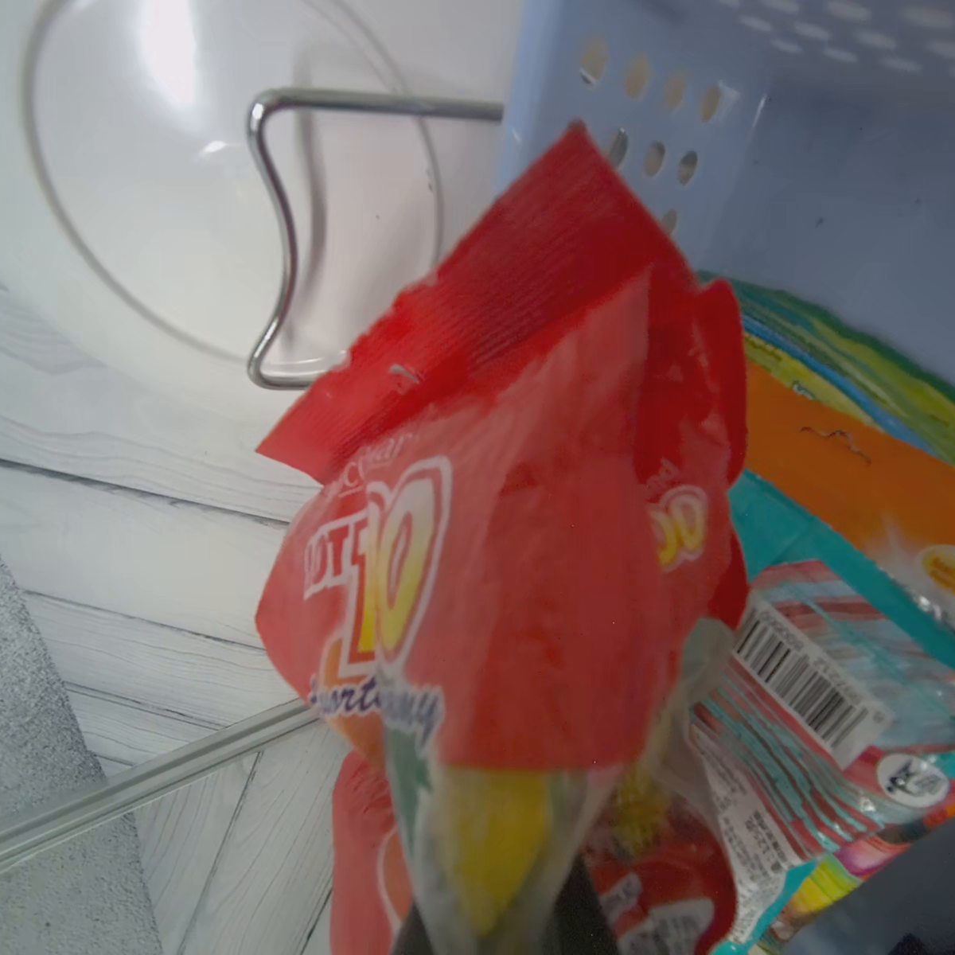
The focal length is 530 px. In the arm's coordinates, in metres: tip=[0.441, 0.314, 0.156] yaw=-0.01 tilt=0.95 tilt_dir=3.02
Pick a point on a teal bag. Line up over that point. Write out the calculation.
Teal bag: at (826, 685)
Going straight down, the gripper lands at: (751, 656)
Error right in the picture: about 0.016 m
Error up in the picture: about 0.000 m
Picture right, in the arm's axes = (cos(yaw), sin(yaw)) = (cos(-0.01), sin(-0.01)) = (1.000, -0.010)
Picture up, in the arm's axes = (-sin(yaw), cos(yaw)) = (0.010, 1.000)
Move = error right * picture right + error up * picture up = 0.016 * (1.000, -0.010) + 0.000 * (0.010, 1.000) = (0.016, 0.000) m
Target = tip + move = (0.441, 0.314) + (0.016, 0.000) = (0.457, 0.314) m
Length of the move = sqrt(0.016^2 + 0.000^2) = 0.016 m
Already lined up (within 0.02 m)? 0.016 < 0.02, so yes
